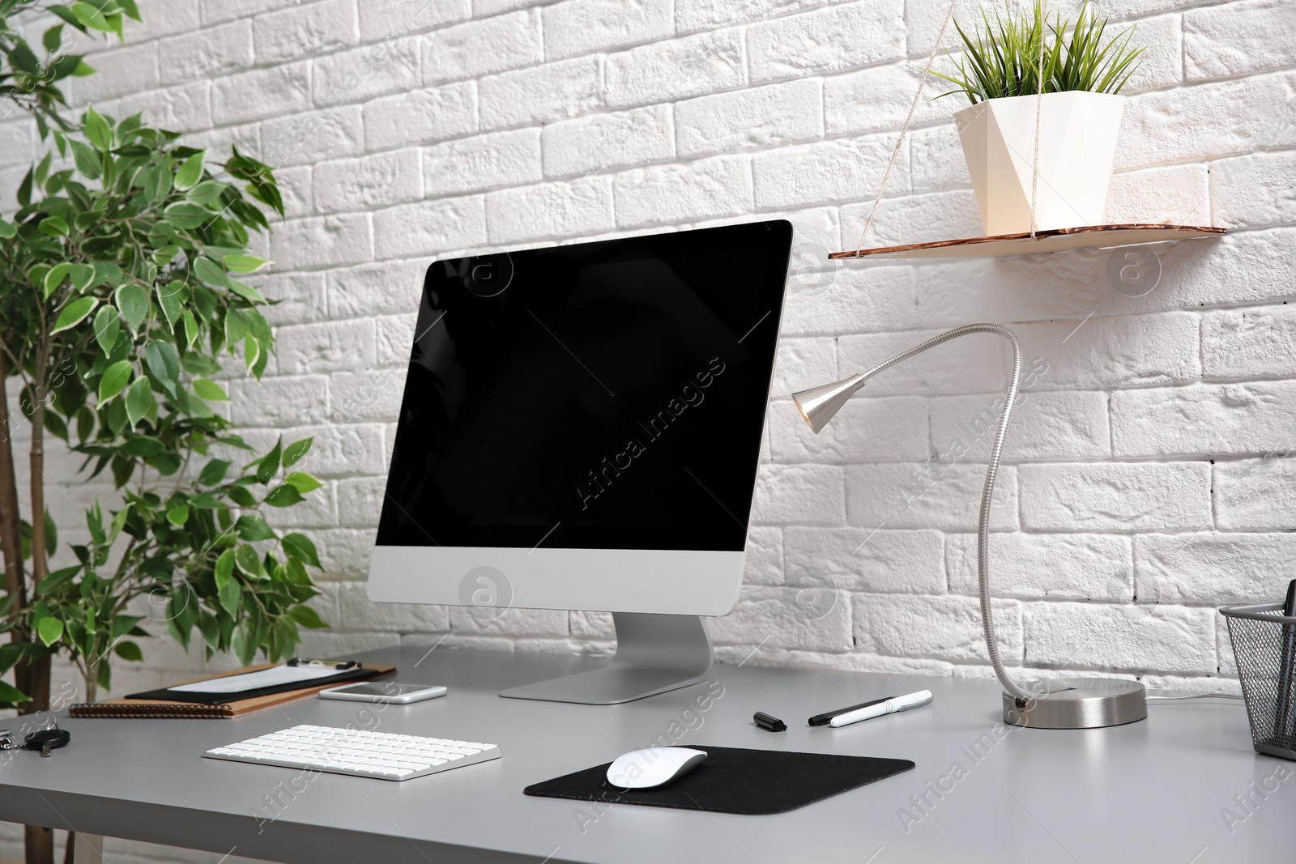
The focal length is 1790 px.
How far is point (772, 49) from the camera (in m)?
2.07
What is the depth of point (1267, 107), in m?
1.79
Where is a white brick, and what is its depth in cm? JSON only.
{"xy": [1116, 496], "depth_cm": 187.3}
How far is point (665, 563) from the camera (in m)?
1.81
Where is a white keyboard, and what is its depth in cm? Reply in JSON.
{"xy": [358, 751], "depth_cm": 163.7}
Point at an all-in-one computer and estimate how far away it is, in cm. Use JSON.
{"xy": [590, 442], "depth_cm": 190.5}
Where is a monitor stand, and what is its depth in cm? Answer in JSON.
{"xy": [635, 663], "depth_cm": 196.2}
